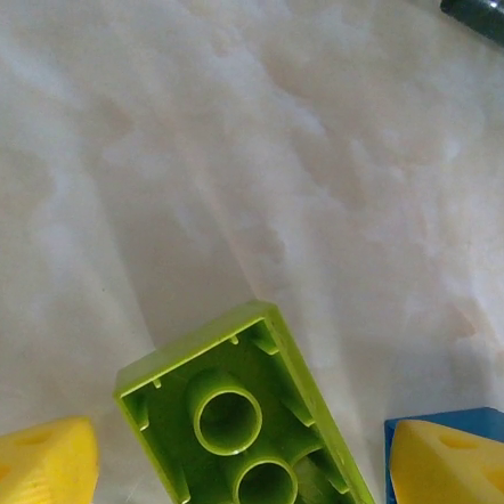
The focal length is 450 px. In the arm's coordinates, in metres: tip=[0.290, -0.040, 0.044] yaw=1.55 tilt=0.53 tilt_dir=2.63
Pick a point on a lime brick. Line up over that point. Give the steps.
Lime brick: at (249, 446)
Going straight down, the gripper lands at: (244, 441)
Error right in the image ≈ -0.001 m
Error up in the image ≈ 0.002 m
Image right, in the arm's axes = (cos(yaw), sin(yaw)) = (cos(1.55), sin(1.55)) = (0.021, 1.000)
Image up, in the arm's axes = (-sin(yaw), cos(yaw)) = (-1.000, 0.021)
Move = error right × image right + error up × image up = -0.001 × (0.021, 1.000) + 0.002 × (-1.000, 0.021) = (-0.002, -0.001) m
Target = tip + move = (0.290, -0.040) + (-0.002, -0.001) = (0.288, -0.041) m
Length of the move = √((-0.002)² + (-0.001)²) = 0.002 m
Lined up to begin with (within 0.02 m)? 0.002 < 0.02, so yes
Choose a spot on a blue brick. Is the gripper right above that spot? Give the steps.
Blue brick: at (488, 425)
Going straight down, the gripper lands at: (244, 441)
Error right in the image ≈ 0.080 m
Error up in the image ≈ -0.008 m (measured in the arm's xy plane; from this camera angle, the point appears above the landing spot)
Image right, in the arm's axes = (cos(yaw), sin(yaw)) = (cos(1.55), sin(1.55)) = (0.021, 1.000)
Image up, in the arm's axes = (-sin(yaw), cos(yaw)) = (-1.000, 0.021)
Move = error right × image right + error up × image up = 0.080 × (0.021, 1.000) + (-0.008) × (-1.000, 0.021) = (0.010, 0.080) m
Target = tip + move = (0.290, -0.040) + (0.010, 0.080) = (0.300, 0.040) m
Length of the move = √(0.010² + 0.080²) = 0.081 m
Lined up (within 0.02 m)? 0.081 ≥ 0.02, so no
